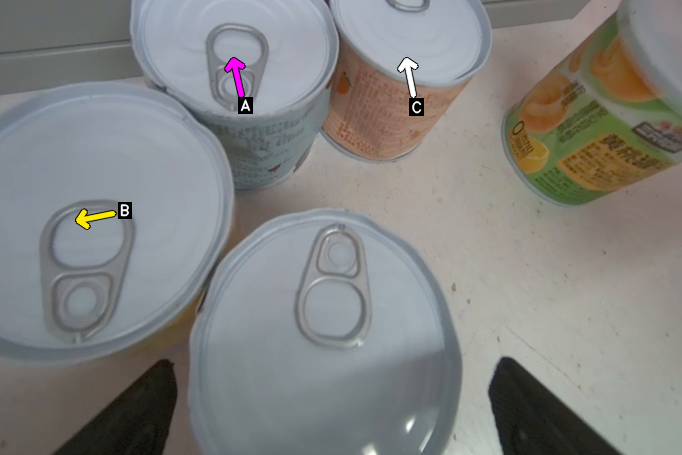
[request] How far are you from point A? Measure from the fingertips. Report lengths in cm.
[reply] 10.4 centimetres
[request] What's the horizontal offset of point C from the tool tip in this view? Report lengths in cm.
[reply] right: 3.3 centimetres
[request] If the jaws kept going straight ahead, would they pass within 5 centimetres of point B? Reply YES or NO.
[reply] NO
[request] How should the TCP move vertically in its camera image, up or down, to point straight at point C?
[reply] up
